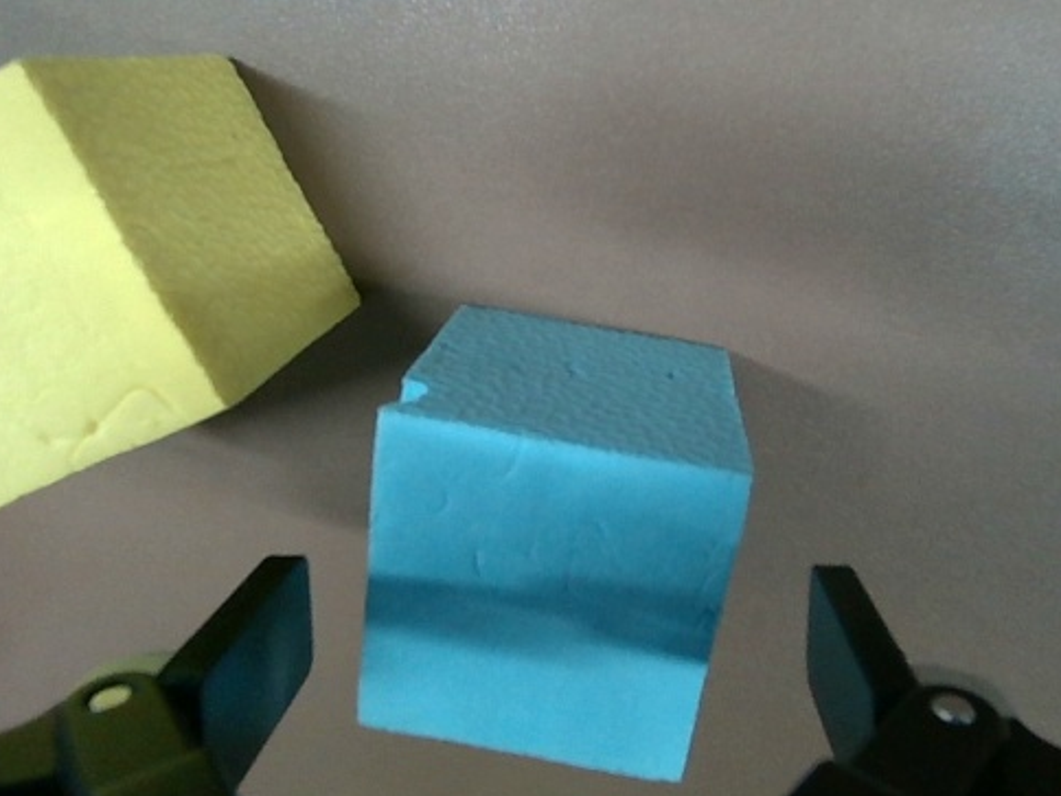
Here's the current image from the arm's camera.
the blue block @ <566, 470>, width -> 2.3 in
What's the distance to the yellow block @ <121, 262> from the camera position? -> 5.1 in
